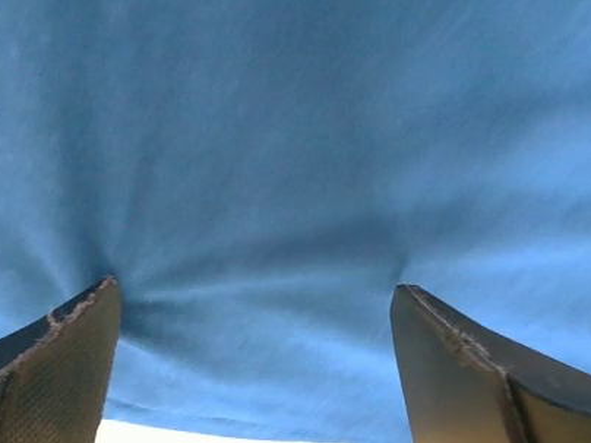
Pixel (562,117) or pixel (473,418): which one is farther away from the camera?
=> pixel (562,117)
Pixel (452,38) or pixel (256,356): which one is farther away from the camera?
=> pixel (256,356)
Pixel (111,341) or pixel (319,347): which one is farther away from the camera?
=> pixel (319,347)
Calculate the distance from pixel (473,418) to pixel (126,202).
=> about 0.086 m
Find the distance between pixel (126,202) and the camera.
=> about 0.132 m
